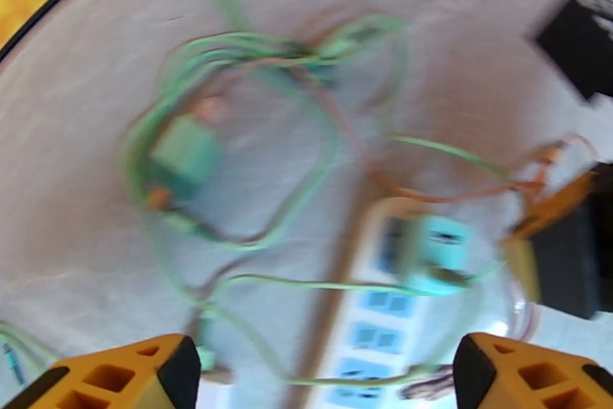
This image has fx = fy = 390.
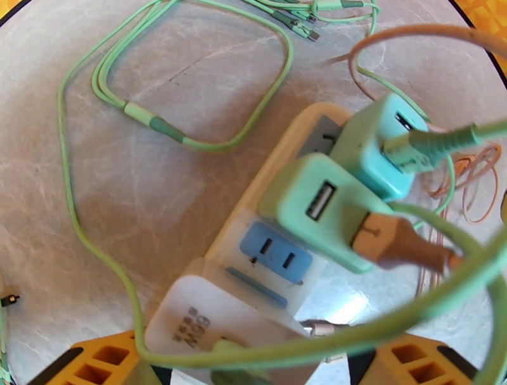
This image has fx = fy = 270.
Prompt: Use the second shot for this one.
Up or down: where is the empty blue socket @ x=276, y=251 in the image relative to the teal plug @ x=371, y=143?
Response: down

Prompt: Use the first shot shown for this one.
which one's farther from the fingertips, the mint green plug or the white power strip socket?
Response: the mint green plug

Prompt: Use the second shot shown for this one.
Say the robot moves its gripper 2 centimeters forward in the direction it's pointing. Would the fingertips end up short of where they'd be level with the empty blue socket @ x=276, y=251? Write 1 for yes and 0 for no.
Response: 1

